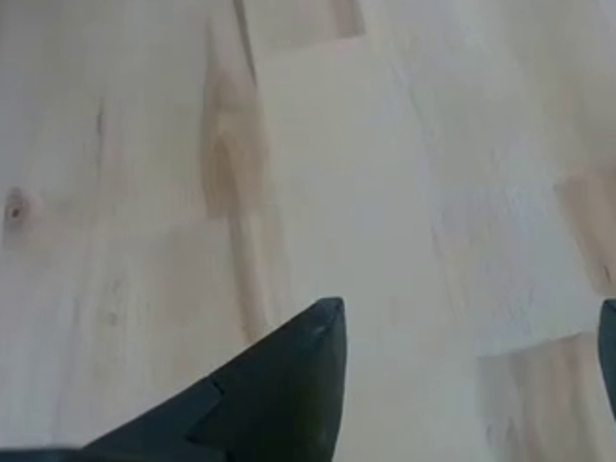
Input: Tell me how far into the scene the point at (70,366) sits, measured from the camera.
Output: 19.0 cm
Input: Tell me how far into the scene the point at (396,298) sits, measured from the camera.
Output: 17.9 cm
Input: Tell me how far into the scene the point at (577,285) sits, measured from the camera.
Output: 17.0 cm
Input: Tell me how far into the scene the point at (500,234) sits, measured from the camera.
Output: 18.2 cm
